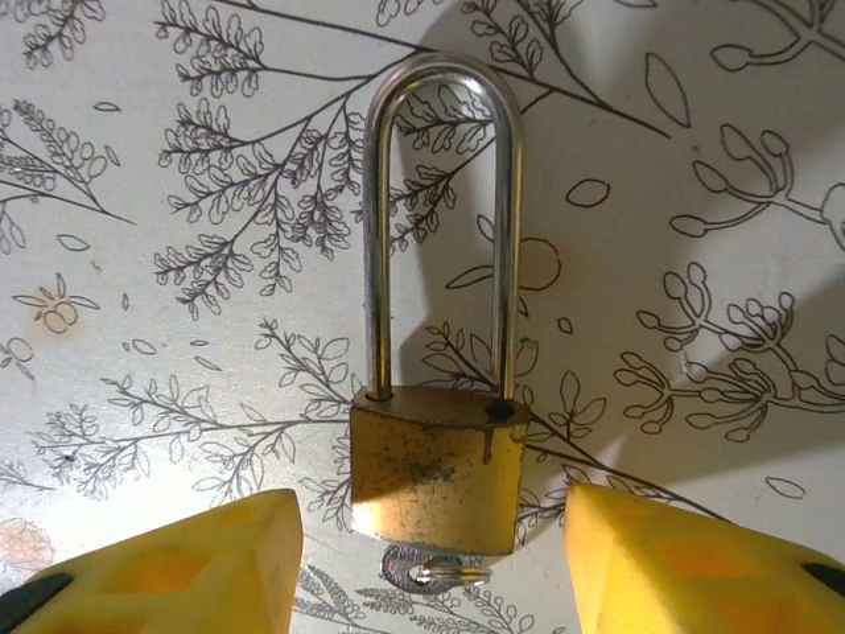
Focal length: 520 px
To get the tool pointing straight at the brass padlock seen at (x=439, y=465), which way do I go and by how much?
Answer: Right: 1 mm; up: 14 mm
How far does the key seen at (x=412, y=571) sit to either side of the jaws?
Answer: Left: 4 mm
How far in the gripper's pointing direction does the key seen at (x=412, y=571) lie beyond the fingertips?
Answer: About 6 mm
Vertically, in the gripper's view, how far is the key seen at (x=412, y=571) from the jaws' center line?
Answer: Down: 23 mm
